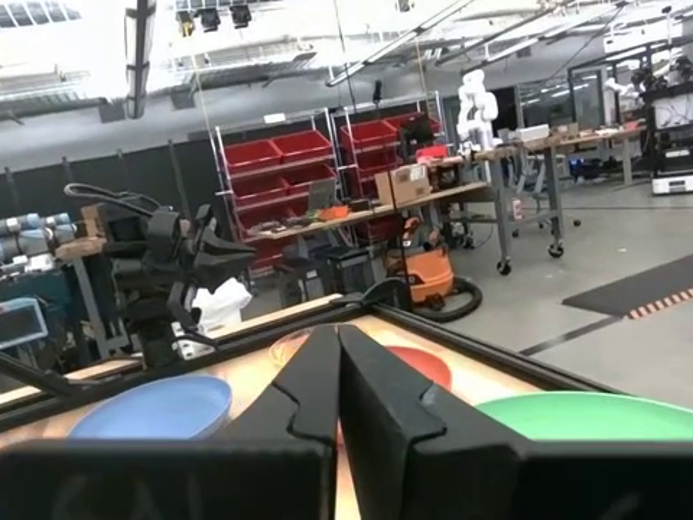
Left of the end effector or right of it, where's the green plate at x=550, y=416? right
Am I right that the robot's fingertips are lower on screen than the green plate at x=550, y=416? no
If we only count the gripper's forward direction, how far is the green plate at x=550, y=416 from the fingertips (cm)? 22.2 cm
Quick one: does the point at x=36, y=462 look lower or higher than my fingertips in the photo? lower
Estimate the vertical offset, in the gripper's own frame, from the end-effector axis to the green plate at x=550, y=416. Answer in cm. 20.3 cm down
